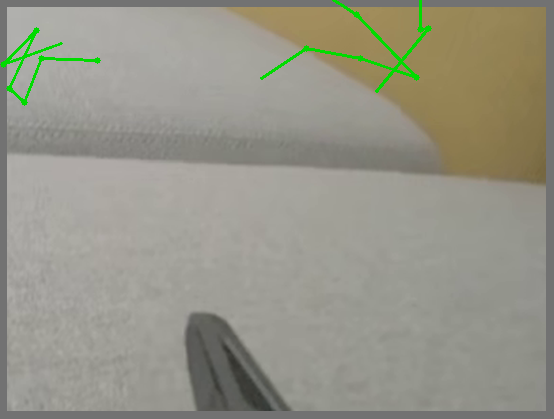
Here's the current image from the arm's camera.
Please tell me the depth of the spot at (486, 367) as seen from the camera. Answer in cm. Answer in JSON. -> {"result_cm": 24.5}
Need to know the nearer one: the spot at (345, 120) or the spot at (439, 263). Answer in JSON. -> {"result": "spot at (439, 263)"}
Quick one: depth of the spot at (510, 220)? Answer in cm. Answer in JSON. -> {"result_cm": 41.2}
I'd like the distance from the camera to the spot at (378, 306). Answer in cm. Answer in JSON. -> {"result_cm": 26.1}
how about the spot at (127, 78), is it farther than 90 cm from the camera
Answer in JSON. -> {"result": false}
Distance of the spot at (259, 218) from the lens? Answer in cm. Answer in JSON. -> {"result_cm": 31.4}
